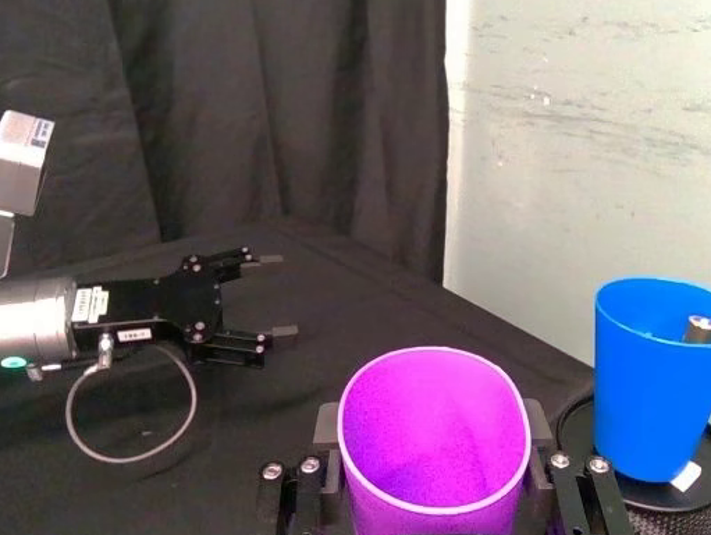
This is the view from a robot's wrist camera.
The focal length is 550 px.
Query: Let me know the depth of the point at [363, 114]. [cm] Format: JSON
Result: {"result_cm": 91.6}
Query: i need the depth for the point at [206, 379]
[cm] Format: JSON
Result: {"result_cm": 51.9}
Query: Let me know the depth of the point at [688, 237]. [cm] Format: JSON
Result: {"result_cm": 67.8}
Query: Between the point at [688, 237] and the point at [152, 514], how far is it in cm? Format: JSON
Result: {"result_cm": 67.1}
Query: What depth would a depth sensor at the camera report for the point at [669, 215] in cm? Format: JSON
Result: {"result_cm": 69.0}
